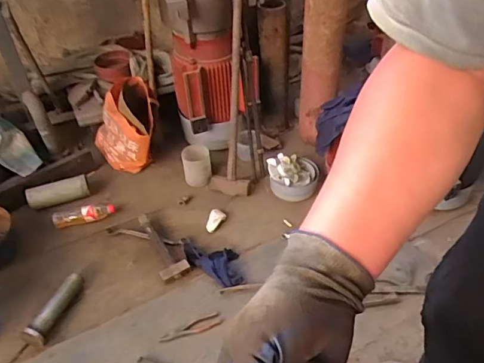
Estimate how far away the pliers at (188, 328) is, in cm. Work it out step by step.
Edge pixels: (159, 342), (222, 316)
Actual size across the view ≈ 20.4 cm
Size in the image = sqrt((222 - 159)^2 + (342 - 316)^2) = 68 px
Focal length ≈ 440 px
Depth = focal length * actual size / size in the image = 440 * 20.4 / 68 = 132.0 cm
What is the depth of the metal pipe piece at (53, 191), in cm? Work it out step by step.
Edge pixels: (26, 201), (88, 185)
Actual size across the view ≈ 24.7 cm
Size in the image = sqrt((88 - 26)^2 + (201 - 185)^2) = 64 px
Depth = focal length * actual size / size in the image = 440 * 24.7 / 64 = 169.8 cm
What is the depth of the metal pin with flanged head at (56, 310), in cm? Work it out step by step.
Edge pixels: (78, 273), (29, 344)
Actual size across the view ≈ 27.4 cm
Size in the image = sqrt((78 - 29)^2 + (344 - 273)^2) = 86 px
Depth = focal length * actual size / size in the image = 440 * 27.4 / 86 = 140.2 cm
